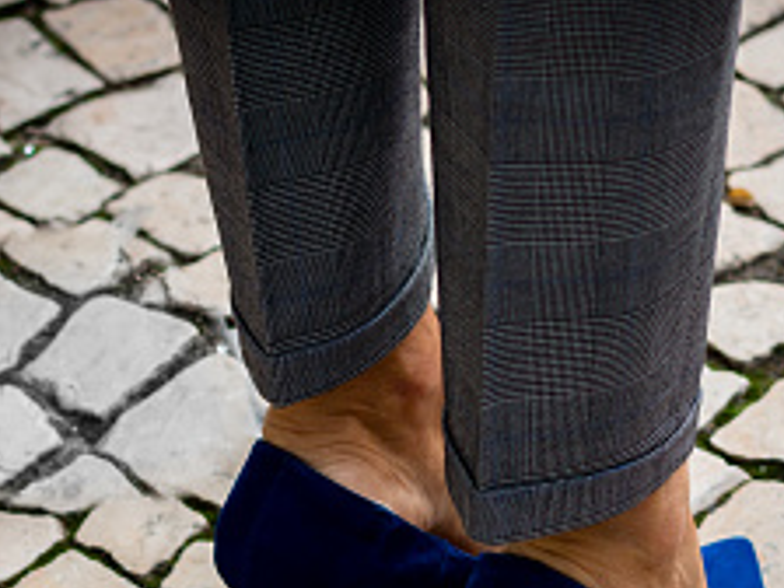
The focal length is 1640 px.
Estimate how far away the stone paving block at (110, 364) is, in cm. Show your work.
Opposite edges: (151, 309), (65, 409)
Real size: about 24.8 cm
Apparent size = sqrt((151 - 65)^2 + (409 - 309)^2) = 132 px
Depth = focal length * real size / apparent size = 1640 * 24.8 / 132 = 308.1 cm
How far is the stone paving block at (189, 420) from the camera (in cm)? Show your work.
Opposite edges: (239, 363), (147, 485)
Real size: about 27.4 cm
Apparent size = sqrt((239 - 147)^2 + (485 - 363)^2) = 153 px
Depth = focal length * real size / apparent size = 1640 * 27.4 / 153 = 293.7 cm
